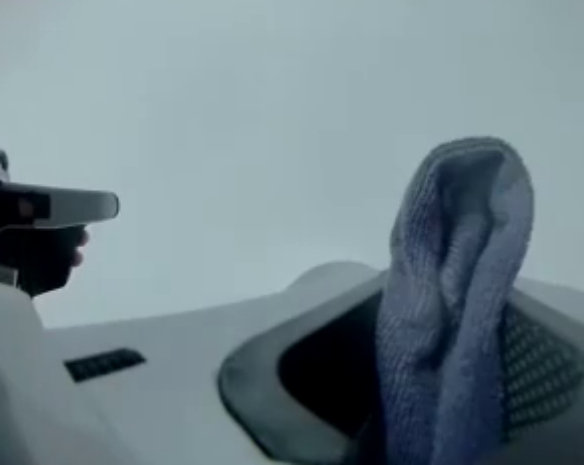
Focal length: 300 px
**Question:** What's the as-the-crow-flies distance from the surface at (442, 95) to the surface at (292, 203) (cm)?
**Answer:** 41.2 centimeters

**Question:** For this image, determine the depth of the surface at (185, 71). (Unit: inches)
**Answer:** 30.1 inches

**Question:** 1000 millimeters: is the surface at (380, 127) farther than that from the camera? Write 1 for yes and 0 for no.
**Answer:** 0

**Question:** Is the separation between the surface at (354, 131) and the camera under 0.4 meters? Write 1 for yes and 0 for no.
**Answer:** 0

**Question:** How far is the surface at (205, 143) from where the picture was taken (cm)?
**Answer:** 75.1 centimeters

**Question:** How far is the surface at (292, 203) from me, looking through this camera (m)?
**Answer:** 0.687 meters

